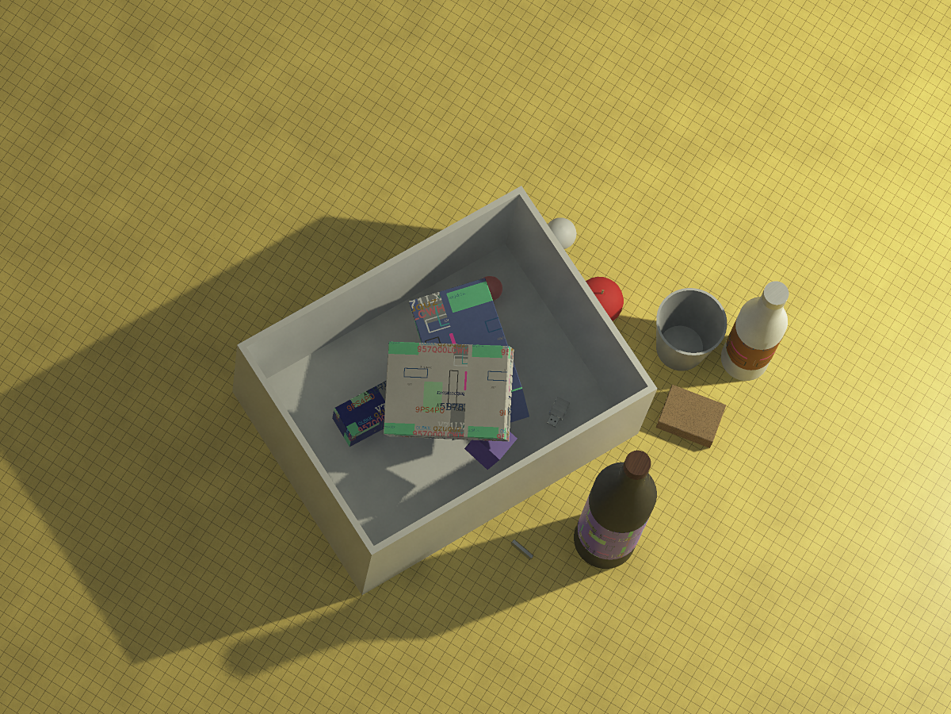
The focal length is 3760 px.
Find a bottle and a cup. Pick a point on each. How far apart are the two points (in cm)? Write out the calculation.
Bottle: at (616, 512), depth ≈ 437.1 cm
Cup: at (689, 328), depth ≈ 466.8 cm
Gap across the image ≈ 23.9 cm
Depth gap = 466.8 - 437.1 = 29.7 cm
Straight-line distance = √(gap across the image² + depth gap²) = √(23.9² + 29.7²) = 38.1 cm
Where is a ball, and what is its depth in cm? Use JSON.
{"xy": [563, 231], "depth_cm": 465.7}
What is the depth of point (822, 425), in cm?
464.6
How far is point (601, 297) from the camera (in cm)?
461.6
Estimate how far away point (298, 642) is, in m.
4.491
